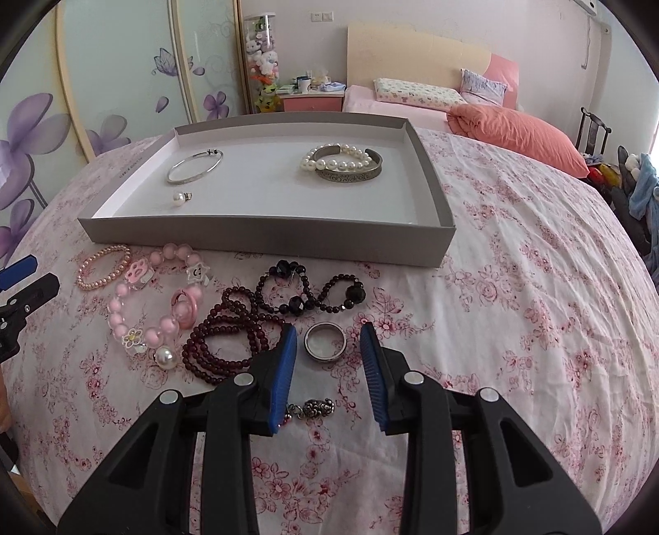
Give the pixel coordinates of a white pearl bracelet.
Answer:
[336,158]

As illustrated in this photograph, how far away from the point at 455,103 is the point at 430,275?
69.57 inches

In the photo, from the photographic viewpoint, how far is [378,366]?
0.276 ft

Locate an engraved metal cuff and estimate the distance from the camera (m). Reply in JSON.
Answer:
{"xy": [350, 174], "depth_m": 0.210}

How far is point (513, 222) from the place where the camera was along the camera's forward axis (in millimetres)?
189

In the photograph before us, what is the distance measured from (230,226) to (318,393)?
0.345 ft

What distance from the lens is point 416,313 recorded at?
13.6 centimetres

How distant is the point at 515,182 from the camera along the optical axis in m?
0.239

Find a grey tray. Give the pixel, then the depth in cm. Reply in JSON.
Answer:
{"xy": [264, 240], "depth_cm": 15.0}

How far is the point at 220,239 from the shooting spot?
15.4 cm

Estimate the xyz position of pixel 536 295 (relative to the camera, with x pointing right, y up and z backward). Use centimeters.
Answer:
(14.9, -2.0, -13.7)

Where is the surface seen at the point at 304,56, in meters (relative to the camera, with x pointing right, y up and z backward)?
(-0.197, 1.718, -1.531)

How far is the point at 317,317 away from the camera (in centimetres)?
13.6

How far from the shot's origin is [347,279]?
150 millimetres

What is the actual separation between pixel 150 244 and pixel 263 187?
0.362 feet

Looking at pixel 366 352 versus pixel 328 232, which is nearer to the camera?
pixel 366 352

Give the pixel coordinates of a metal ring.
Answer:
(325,341)

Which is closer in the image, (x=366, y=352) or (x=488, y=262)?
(x=366, y=352)

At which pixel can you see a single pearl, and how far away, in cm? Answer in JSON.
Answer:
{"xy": [178, 198], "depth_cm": 20.4}

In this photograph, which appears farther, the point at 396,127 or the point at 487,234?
the point at 396,127

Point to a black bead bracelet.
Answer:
(296, 304)

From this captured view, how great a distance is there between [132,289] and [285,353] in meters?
0.139

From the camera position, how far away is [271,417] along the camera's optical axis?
6.4 cm
